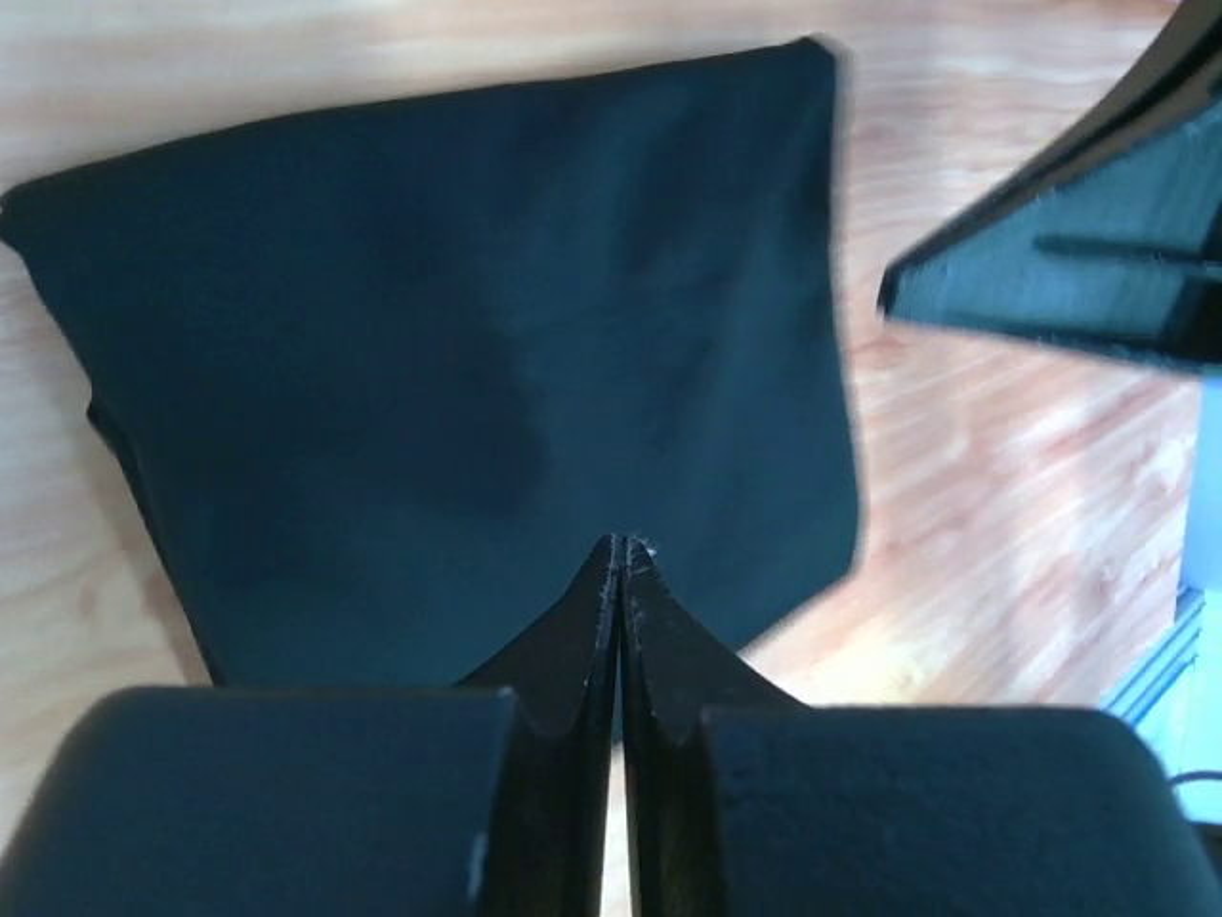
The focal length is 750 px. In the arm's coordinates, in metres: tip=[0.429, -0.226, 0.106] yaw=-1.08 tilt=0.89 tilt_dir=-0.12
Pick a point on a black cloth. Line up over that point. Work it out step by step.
Black cloth: at (405, 348)
Spot straight below the gripper: (471, 500)
Offset right in the image ≈ -0.016 m
Offset up in the image ≈ 0.042 m
Image right, in the arm's axes = (cos(yaw), sin(yaw)) = (cos(-1.08), sin(-1.08)) = (0.471, -0.882)
Image up, in the arm's axes = (-sin(yaw), cos(yaw)) = (0.882, 0.471)
Move = offset right · image right + offset up · image up = -0.016 · (0.471, -0.882) + 0.042 · (0.882, 0.471) = (0.030, 0.034) m
Target = tip + move = (0.429, -0.226) + (0.030, 0.034) = (0.459, -0.192) m
Distance to move = √(0.030² + 0.034²) = 0.045 m
Lined up before the move (within 0.02 m)? 0.045 ≥ 0.02, so no
